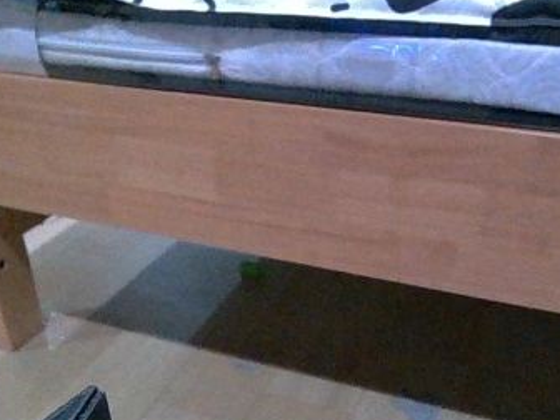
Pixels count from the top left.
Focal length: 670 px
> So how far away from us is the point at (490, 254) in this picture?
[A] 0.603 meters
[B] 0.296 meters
[A] 0.603 meters
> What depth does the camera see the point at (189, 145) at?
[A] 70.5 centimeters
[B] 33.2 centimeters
[A] 70.5 centimeters
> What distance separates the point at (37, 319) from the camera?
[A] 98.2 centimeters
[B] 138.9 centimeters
[A] 98.2 centimeters
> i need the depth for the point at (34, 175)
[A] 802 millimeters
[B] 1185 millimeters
[A] 802 millimeters
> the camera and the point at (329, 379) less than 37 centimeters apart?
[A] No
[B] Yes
[A] No
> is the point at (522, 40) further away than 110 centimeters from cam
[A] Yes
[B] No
[B] No
